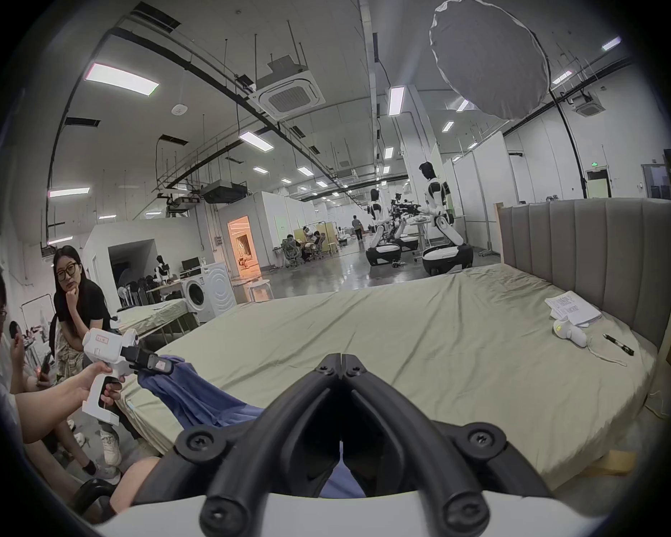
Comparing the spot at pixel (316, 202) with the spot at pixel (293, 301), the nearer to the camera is the spot at pixel (293, 301).
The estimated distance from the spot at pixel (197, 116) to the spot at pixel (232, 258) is 18.8 ft.
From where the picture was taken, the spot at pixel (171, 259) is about 19.6 ft away.
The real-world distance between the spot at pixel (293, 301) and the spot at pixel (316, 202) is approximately 26.3 ft.
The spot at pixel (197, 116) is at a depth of 13.2 ft.
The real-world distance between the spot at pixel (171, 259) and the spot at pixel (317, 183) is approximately 22.2 ft.
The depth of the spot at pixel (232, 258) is 26.3 ft.
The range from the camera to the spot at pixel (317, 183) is 27.9 ft.
